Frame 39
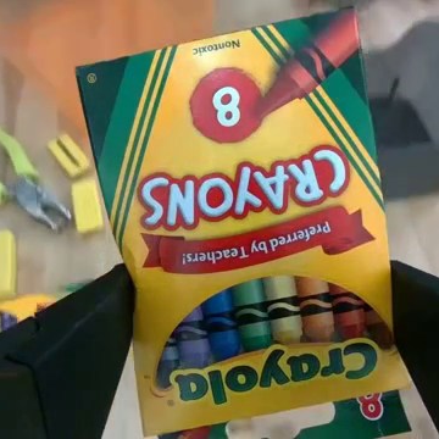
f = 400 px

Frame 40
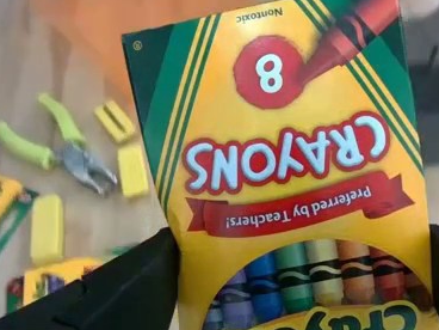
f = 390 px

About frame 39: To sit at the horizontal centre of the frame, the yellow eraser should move right.
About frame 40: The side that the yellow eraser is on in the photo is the left.
